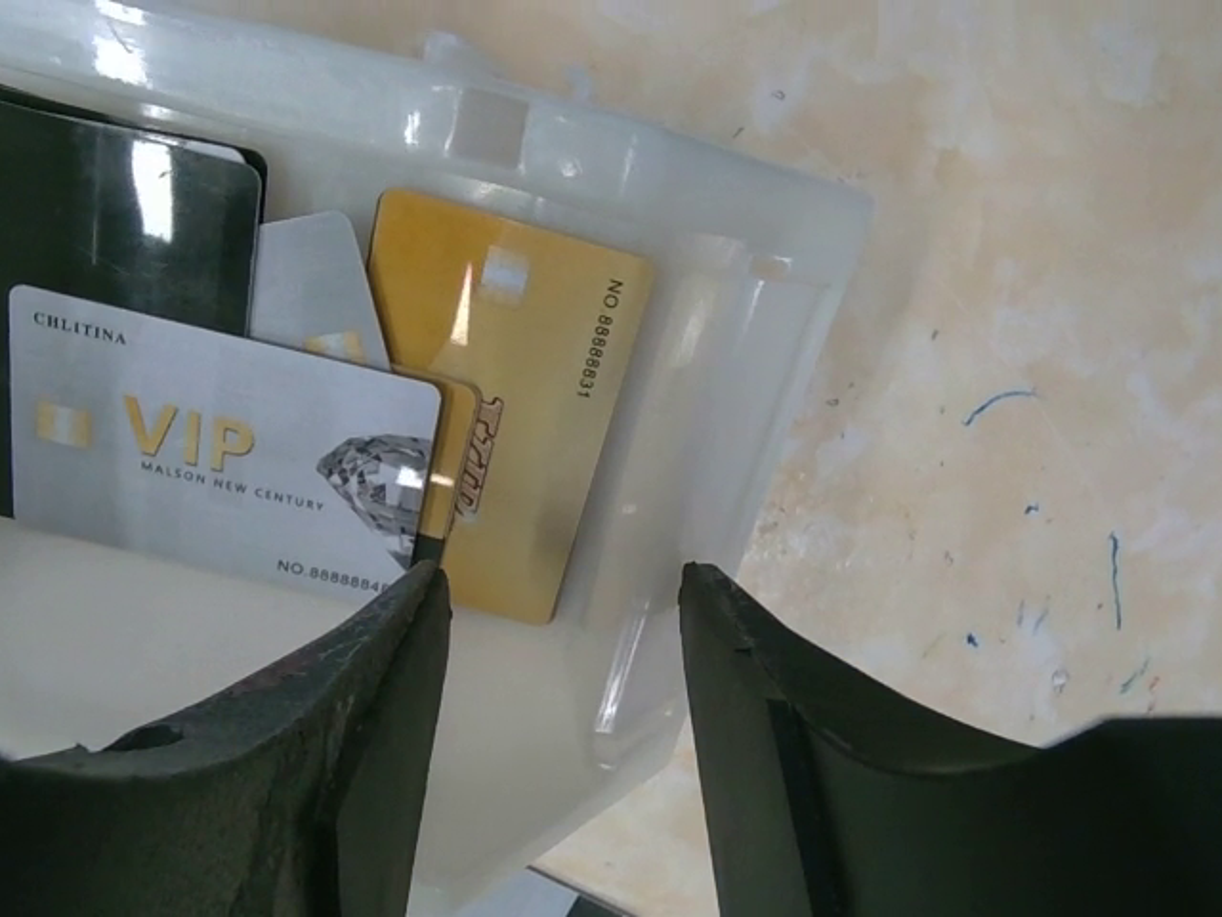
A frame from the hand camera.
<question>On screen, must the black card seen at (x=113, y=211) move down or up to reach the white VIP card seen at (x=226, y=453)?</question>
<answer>Down.</answer>
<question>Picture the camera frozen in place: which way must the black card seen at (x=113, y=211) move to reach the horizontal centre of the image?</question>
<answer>Right.</answer>
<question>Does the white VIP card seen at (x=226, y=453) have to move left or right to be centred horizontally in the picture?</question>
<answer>Right.</answer>
